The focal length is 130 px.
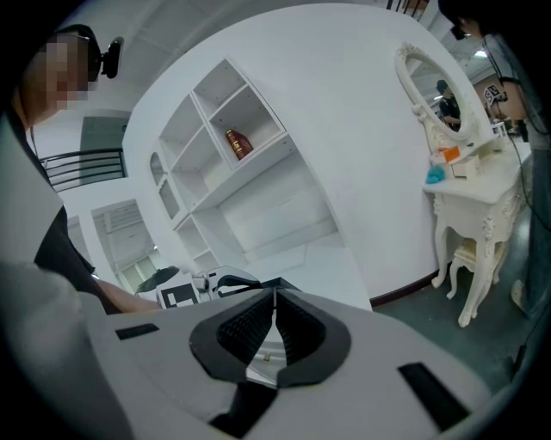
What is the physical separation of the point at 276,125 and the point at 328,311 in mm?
836

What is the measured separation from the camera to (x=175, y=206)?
29.31 inches

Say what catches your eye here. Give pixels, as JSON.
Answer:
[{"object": "oval mirror", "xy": [438, 96]}]

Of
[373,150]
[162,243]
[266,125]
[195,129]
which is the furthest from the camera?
[162,243]

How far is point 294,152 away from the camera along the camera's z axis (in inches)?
26.06

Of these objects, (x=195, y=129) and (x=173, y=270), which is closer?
(x=195, y=129)

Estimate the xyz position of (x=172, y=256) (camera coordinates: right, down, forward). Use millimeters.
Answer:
(-1297, 415, 1369)

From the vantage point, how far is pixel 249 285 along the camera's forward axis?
27.5 centimetres

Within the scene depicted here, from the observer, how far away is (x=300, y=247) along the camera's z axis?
75.6 cm

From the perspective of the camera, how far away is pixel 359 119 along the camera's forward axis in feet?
1.62

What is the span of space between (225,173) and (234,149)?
262mm

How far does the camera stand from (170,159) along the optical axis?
678 mm

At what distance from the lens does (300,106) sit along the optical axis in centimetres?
55.9

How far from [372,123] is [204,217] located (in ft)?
3.67

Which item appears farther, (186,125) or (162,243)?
(162,243)

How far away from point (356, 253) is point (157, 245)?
7.623ft

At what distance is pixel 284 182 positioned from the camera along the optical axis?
731 millimetres

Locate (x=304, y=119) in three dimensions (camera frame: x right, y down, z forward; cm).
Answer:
(15.7, -56.1, 58.0)
